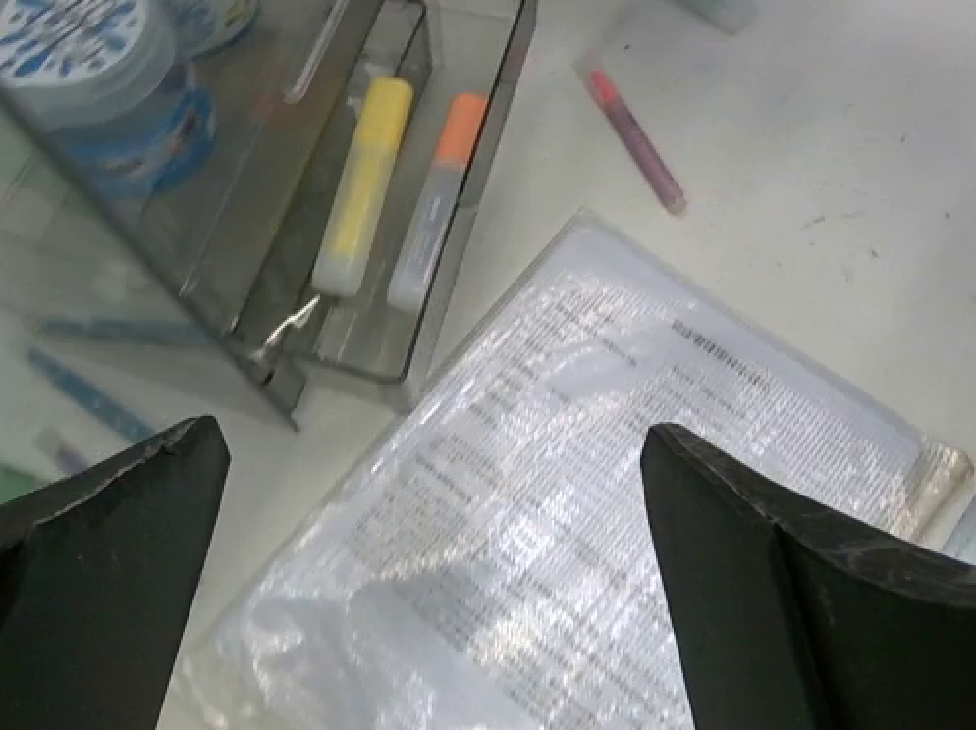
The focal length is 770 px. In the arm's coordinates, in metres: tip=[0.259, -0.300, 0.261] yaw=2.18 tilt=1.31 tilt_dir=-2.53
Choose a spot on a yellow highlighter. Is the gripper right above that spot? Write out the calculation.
Yellow highlighter: pixel (385, 108)
Spot straight below the gripper: (457, 594)
Offset right in the picture ≈ -0.036 m
Offset up in the picture ≈ 0.225 m
Picture right, in the arm's axes = (cos(yaw), sin(yaw)) = (cos(2.18), sin(2.18)) = (-0.572, 0.820)
Picture up, in the arm's axes = (-sin(yaw), cos(yaw)) = (-0.820, -0.572)
Move = offset right * picture right + offset up * picture up = -0.036 * (-0.572, 0.820) + 0.225 * (-0.820, -0.572) = (-0.164, -0.158) m
New position = tip + move = (0.259, -0.300) + (-0.164, -0.158) = (0.095, -0.458) m
Distance to move = sqrt((-0.164)^2 + (-0.158)^2) = 0.228 m
Lined up (within 0.02 m)? 0.228 >= 0.02, so no
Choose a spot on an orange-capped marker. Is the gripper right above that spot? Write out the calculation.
Orange-capped marker: pixel (434, 212)
Spot straight below the gripper: (457, 594)
Offset right in the picture ≈ -0.010 m
Offset up in the picture ≈ 0.166 m
Picture right, in the arm's axes = (cos(yaw), sin(yaw)) = (cos(2.18), sin(2.18)) = (-0.572, 0.820)
Picture up, in the arm's axes = (-sin(yaw), cos(yaw)) = (-0.820, -0.572)
Move = offset right * picture right + offset up * picture up = -0.010 * (-0.572, 0.820) + 0.166 * (-0.820, -0.572) = (-0.130, -0.103) m
New position = tip + move = (0.259, -0.300) + (-0.130, -0.103) = (0.129, -0.403) m
Distance to move = sqrt((-0.130)^2 + (-0.103)^2) = 0.166 m
Lined up (within 0.02 m)? 0.166 >= 0.02, so no
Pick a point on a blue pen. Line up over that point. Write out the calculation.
Blue pen: pixel (71, 383)
Spot straight below the gripper: (457, 594)
Offset right in the picture ≈ -0.210 m
Offset up in the picture ≈ 0.108 m
Picture right, in the arm's axes = (cos(yaw), sin(yaw)) = (cos(2.18), sin(2.18)) = (-0.572, 0.820)
Picture up, in the arm's axes = (-sin(yaw), cos(yaw)) = (-0.820, -0.572)
Move = offset right * picture right + offset up * picture up = -0.210 * (-0.572, 0.820) + 0.108 * (-0.820, -0.572) = (0.032, -0.234) m
New position = tip + move = (0.259, -0.300) + (0.032, -0.234) = (0.291, -0.534) m
Distance to move = sqrt(0.032^2 + (-0.234)^2) = 0.236 m
Lined up to begin with (within 0.02 m)? 0.236 >= 0.02, so no
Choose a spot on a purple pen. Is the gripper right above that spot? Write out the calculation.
Purple pen: pixel (609, 99)
Spot straight below the gripper: (457, 594)
Offset right in the picture ≈ 0.091 m
Offset up in the picture ≈ 0.286 m
Picture right, in the arm's axes = (cos(yaw), sin(yaw)) = (cos(2.18), sin(2.18)) = (-0.572, 0.820)
Picture up, in the arm's axes = (-sin(yaw), cos(yaw)) = (-0.820, -0.572)
Move = offset right * picture right + offset up * picture up = 0.091 * (-0.572, 0.820) + 0.286 * (-0.820, -0.572) = (-0.287, -0.089) m
New position = tip + move = (0.259, -0.300) + (-0.287, -0.089) = (-0.028, -0.389) m
Distance to move = sqrt((-0.287)^2 + (-0.089)^2) = 0.300 m
Lined up (within 0.02 m)? 0.300 >= 0.02, so no
